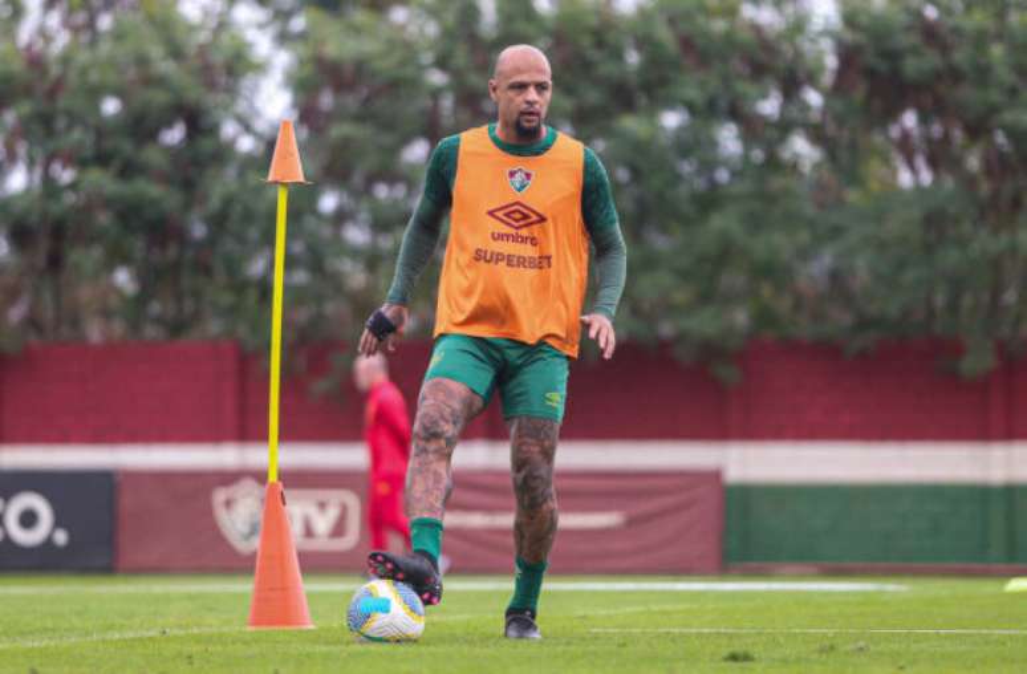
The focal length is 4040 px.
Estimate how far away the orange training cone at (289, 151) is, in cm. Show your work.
Edge pixels: (283, 119), (298, 184)
Physical size: about 30.1 cm
Apparent size = sqrt((298 - 283)^2 + (184 - 119)^2) = 67 px
Distance from the camera = focal length * physical size / apparent size = 4040 * 30.1 / 67 = 1815.0 cm
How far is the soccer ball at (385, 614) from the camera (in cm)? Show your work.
Edge pixels: (346, 612), (425, 612)
Physical size: about 28.5 cm
Apparent size = 425 - 346 = 79 px
Distance from the camera = focal length * physical size / apparent size = 4040 * 28.5 / 79 = 1457.5 cm
